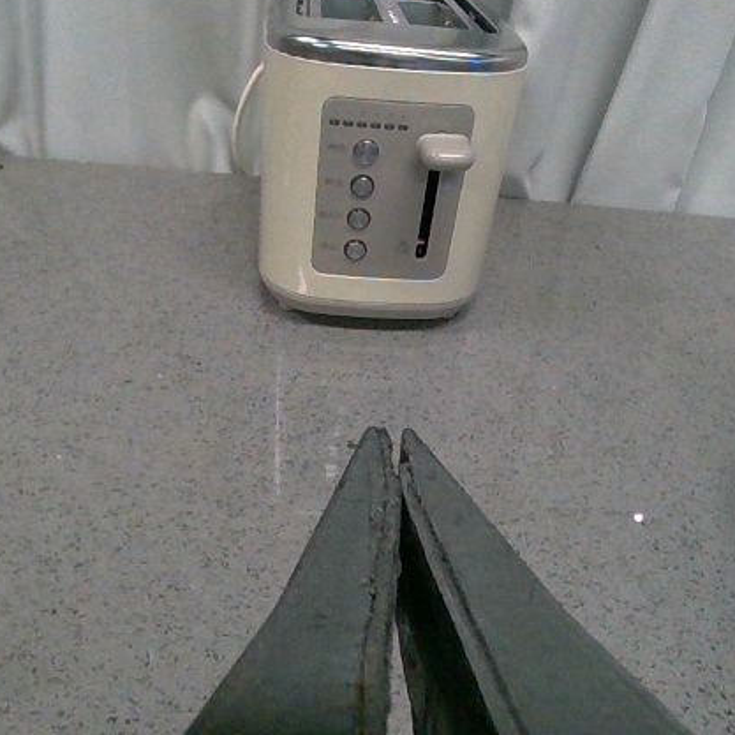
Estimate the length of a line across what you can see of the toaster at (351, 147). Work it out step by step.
Actual size: about 14.3 cm
Edges: (263, 140), (504, 160)
Size in the image = sqrt((504 - 263)^2 + (160 - 140)^2) = 242 px
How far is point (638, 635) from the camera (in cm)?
29.6
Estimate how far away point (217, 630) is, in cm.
28.4
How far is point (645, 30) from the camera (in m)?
0.583
